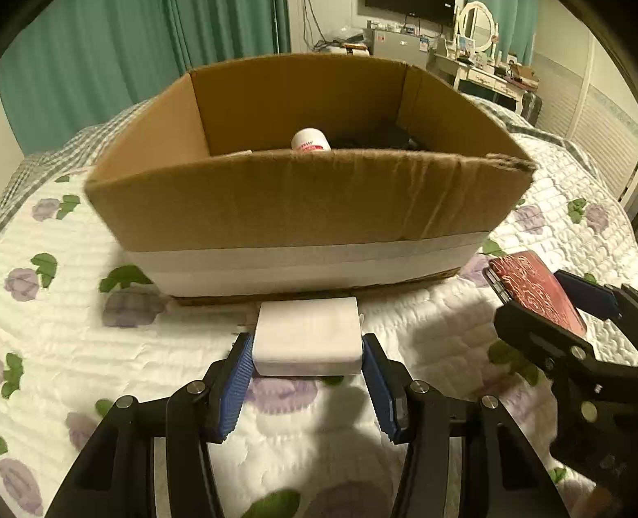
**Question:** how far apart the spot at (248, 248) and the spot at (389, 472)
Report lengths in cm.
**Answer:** 12.5 cm.

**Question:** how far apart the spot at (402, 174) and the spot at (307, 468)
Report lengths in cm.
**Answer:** 13.0 cm.

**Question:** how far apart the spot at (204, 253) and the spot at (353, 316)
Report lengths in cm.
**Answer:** 7.5 cm.

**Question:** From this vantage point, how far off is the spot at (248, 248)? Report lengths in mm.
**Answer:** 100 mm.

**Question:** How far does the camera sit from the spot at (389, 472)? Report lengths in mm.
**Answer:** 84 mm.

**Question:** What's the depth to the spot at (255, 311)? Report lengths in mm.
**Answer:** 144 mm.

